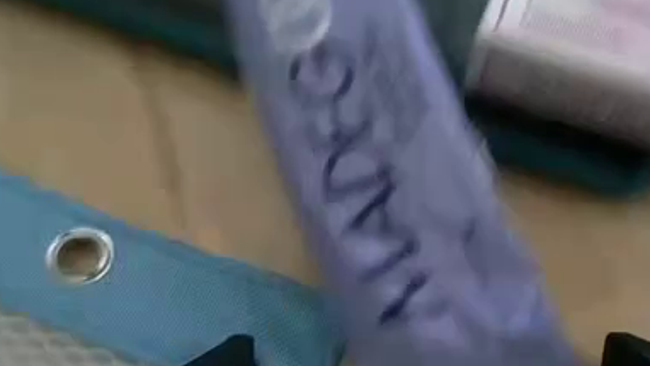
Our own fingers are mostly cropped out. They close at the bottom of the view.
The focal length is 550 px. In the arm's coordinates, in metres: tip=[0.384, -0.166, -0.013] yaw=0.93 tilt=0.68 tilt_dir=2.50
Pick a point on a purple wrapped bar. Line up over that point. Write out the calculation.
Purple wrapped bar: at (400, 249)
Spot straight below the gripper: (437, 359)
Gap right in the picture ~ -0.008 m
Gap up in the picture ~ 0.014 m
Picture right, in the arm's axes = (cos(yaw), sin(yaw)) = (cos(0.93), sin(0.93)) = (0.598, 0.802)
Picture up, in the arm's axes = (-sin(yaw), cos(yaw)) = (-0.802, 0.598)
Move = gap right * picture right + gap up * picture up = -0.008 * (0.598, 0.802) + 0.014 * (-0.802, 0.598) = (-0.016, 0.002) m
New position = tip + move = (0.384, -0.166) + (-0.016, 0.002) = (0.368, -0.164) m
Distance to move = sqrt((-0.016)**2 + 0.002**2) = 0.016 m
Lined up before the move (within 0.02 m)? 0.016 < 0.02, so yes
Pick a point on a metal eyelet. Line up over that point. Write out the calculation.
Metal eyelet: at (77, 256)
Spot straight below the gripper: (437, 359)
Gap right in the picture ~ -0.073 m
Gap up in the picture ~ 0.019 m
Picture right, in the arm's axes = (cos(yaw), sin(yaw)) = (cos(0.93), sin(0.93)) = (0.598, 0.802)
Picture up, in the arm's axes = (-sin(yaw), cos(yaw)) = (-0.802, 0.598)
Move = gap right * picture right + gap up * picture up = -0.073 * (0.598, 0.802) + 0.019 * (-0.802, 0.598) = (-0.059, -0.047) m
New position = tip + move = (0.384, -0.166) + (-0.059, -0.047) = (0.325, -0.213) m
Distance to move = sqrt((-0.059)**2 + (-0.047)**2) = 0.075 m
Lined up before the move (within 0.02 m)? 0.075 >= 0.02, so no
